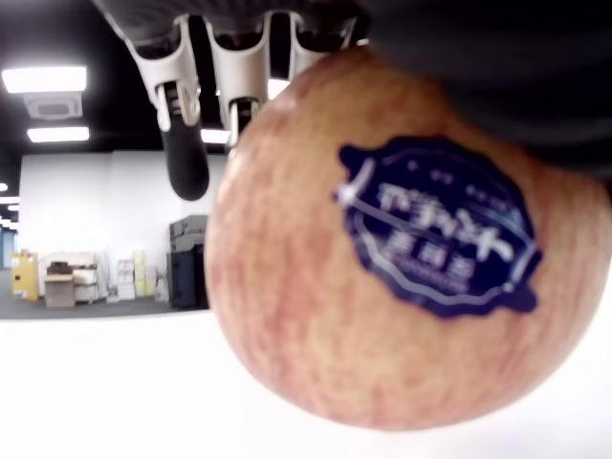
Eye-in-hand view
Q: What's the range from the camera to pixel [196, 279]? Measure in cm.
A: 535 cm
